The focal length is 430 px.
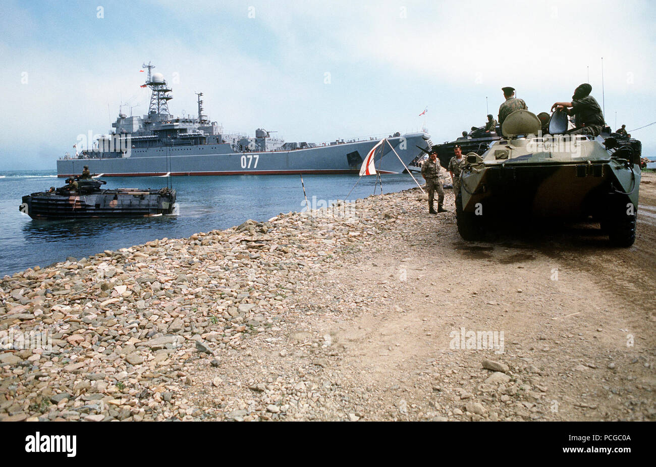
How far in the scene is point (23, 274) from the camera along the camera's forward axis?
370 inches

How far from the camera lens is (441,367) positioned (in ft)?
11.7

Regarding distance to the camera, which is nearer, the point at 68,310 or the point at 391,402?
the point at 391,402

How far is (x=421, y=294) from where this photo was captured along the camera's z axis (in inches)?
214

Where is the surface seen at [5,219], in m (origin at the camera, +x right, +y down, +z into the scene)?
(-18.14, -0.77, 24.34)

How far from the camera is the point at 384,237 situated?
948 cm

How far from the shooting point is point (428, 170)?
11320 mm

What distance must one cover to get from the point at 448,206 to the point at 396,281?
7.97m

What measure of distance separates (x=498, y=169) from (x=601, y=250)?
2.02 meters

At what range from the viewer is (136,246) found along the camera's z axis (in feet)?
37.8

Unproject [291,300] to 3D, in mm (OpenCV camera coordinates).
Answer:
(-485, 884, 5746)

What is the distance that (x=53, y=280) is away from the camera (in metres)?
8.23

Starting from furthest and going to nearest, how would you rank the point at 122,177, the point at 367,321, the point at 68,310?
1. the point at 122,177
2. the point at 68,310
3. the point at 367,321

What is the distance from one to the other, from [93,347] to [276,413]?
108 inches

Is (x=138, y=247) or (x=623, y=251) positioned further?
(x=138, y=247)

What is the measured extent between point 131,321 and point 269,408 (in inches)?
116

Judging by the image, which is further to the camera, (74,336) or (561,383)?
(74,336)

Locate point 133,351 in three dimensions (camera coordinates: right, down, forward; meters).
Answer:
(-2.09, 1.27, 4.65)

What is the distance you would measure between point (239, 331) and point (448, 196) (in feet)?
43.1

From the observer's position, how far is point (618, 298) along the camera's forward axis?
15.2ft

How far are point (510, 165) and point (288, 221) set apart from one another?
6.98 meters

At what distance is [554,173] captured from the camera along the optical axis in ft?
20.7

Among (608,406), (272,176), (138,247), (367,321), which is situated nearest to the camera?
(608,406)
